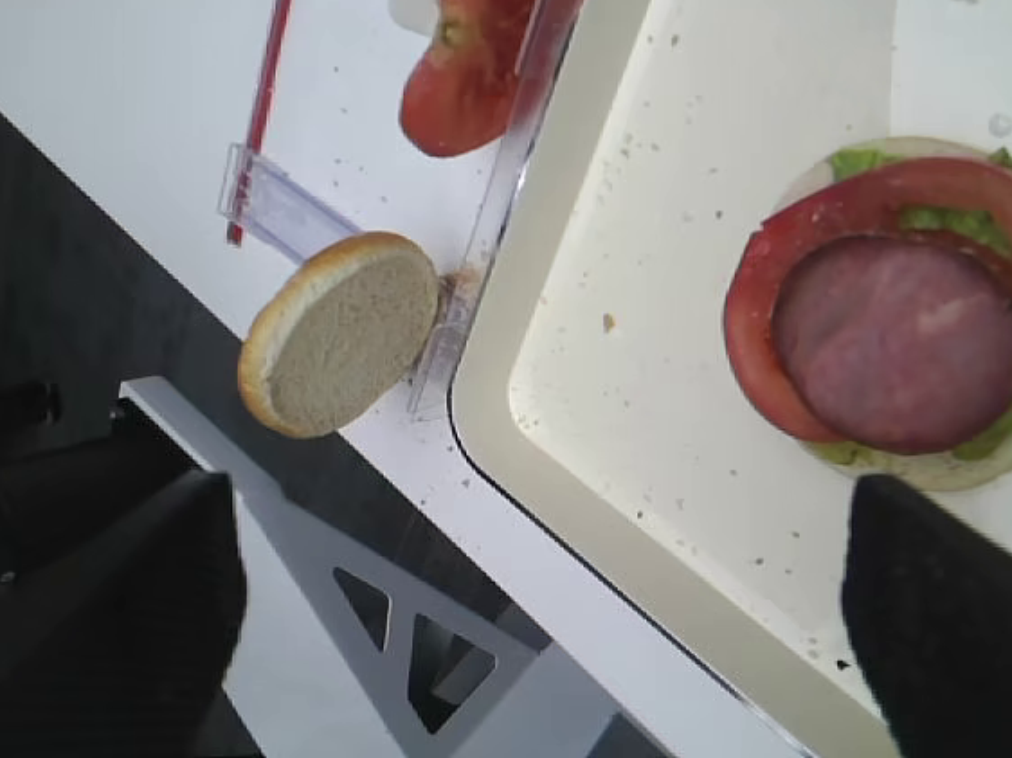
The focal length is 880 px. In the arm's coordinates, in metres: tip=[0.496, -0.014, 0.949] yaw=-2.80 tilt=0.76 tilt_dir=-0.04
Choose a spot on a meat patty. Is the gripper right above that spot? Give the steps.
Meat patty: at (897, 335)
Spot straight below the gripper: (892, 386)
Error right in the picture ~ 0.000 m
Error up in the picture ~ 0.013 m
Picture right, in the arm's axes = (cos(yaw), sin(yaw)) = (cos(-2.80), sin(-2.80)) = (-0.942, -0.335)
Picture up, in the arm's axes = (-sin(yaw), cos(yaw)) = (0.335, -0.942)
Move = error right * picture right + error up * picture up = 0.000 * (-0.942, -0.335) + 0.013 * (0.335, -0.942) = (0.004, -0.012) m
Goal = tip + move = (0.496, -0.014) + (0.004, -0.012) = (0.500, -0.026) m
Distance to move = sqrt(0.004**2 + (-0.012)**2) = 0.013 m
Lined up (within 0.02 m)? 0.013 < 0.02, so yes
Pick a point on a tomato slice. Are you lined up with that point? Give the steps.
Tomato slice: at (858, 207)
Spot straight below the gripper: (892, 386)
Error right in the picture ~ -0.015 m
Error up in the picture ~ 0.045 m
Picture right, in the arm's axes = (cos(yaw), sin(yaw)) = (cos(-2.80), sin(-2.80)) = (-0.942, -0.335)
Picture up, in the arm's axes = (-sin(yaw), cos(yaw)) = (0.335, -0.942)
Move = error right * picture right + error up * picture up = -0.015 * (-0.942, -0.335) + 0.045 * (0.335, -0.942) = (0.029, -0.037) m
Goal = tip + move = (0.496, -0.014) + (0.029, -0.037) = (0.525, -0.051) m
Distance to move = sqrt(0.029**2 + (-0.037)**2) = 0.047 m
Lined up (within 0.02 m)? 0.047 >= 0.02, so no
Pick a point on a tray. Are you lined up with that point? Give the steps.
Tray: at (805, 27)
Spot straight below the gripper: (892, 386)
Error right in the picture ~ -0.042 m
Error up in the picture ~ 0.096 m
Picture right, in the arm's axes = (cos(yaw), sin(yaw)) = (cos(-2.80), sin(-2.80)) = (-0.942, -0.335)
Picture up, in the arm's axes = (-sin(yaw), cos(yaw)) = (0.335, -0.942)
Move = error right * picture right + error up * picture up = -0.042 * (-0.942, -0.335) + 0.096 * (0.335, -0.942) = (0.072, -0.076) m
Goal = tip + move = (0.496, -0.014) + (0.072, -0.076) = (0.568, -0.090) m
Distance to move = sqrt(0.072**2 + (-0.076)**2) = 0.105 m
Lined up (within 0.02 m)? 0.105 >= 0.02, so no
